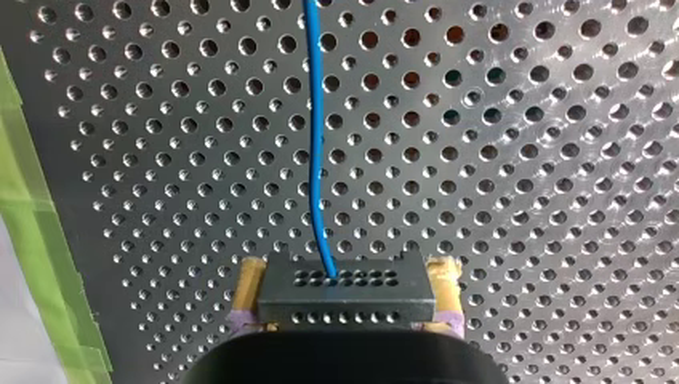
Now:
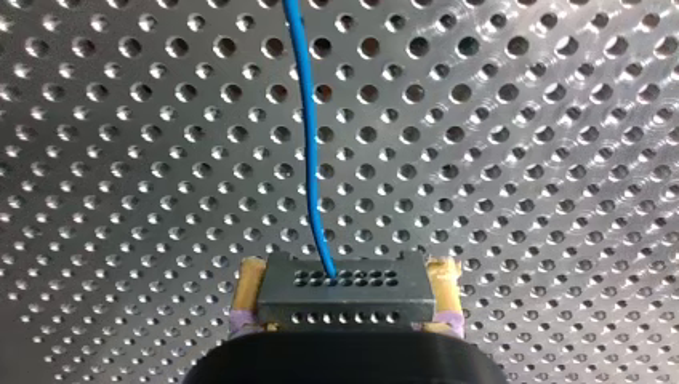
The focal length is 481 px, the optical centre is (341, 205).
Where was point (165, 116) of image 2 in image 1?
[288, 205]
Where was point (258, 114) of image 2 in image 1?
[359, 203]
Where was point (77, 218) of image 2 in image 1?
[209, 284]
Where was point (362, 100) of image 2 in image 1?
[444, 191]
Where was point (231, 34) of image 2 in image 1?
[344, 147]
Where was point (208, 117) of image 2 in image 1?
[321, 206]
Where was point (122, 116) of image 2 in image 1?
[255, 206]
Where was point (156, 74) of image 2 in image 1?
[284, 176]
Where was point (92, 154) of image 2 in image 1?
[228, 234]
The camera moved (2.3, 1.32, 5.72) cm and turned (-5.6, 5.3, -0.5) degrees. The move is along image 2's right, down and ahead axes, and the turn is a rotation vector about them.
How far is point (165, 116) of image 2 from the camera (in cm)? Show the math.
Match in image 1: (288, 205)
Lens distortion: small
With the camera's turn undone = (288, 205) rotated by (5.6, -5.3, 0.5) degrees = (242, 157)
Parallax in x = 242 − 165 = 77 px
Pixels from centre = 242 − 341 = -99 px
Depth = (focal length × move right − pixels from centre × move ahead) ÷ parallax = (481 × 2.3 − (-99) × 5.72) ÷ 77 = (1106.3 − (-566.28)) ÷ 77 = 1672.58 ÷ 77 = 21.7 cm
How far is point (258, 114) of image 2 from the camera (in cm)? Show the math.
Match in image 1: (359, 203)
Lens distortion: small
With the camera's turn undone = (359, 203) rotated by (5.6, -5.3, 0.5) degrees = (315, 156)
Parallax in x = 315 − 258 = 57 px
Pixels from centre = 315 − 341 = -26 px
Depth = (focal length × move right − pixels from centre × move ahead) ÷ parallax = (481 × 2.3 − (-26) × 5.72) ÷ 57 = (1106.3 − (-148.72)) ÷ 57 = 1255.02 ÷ 57 = 22.0 cm
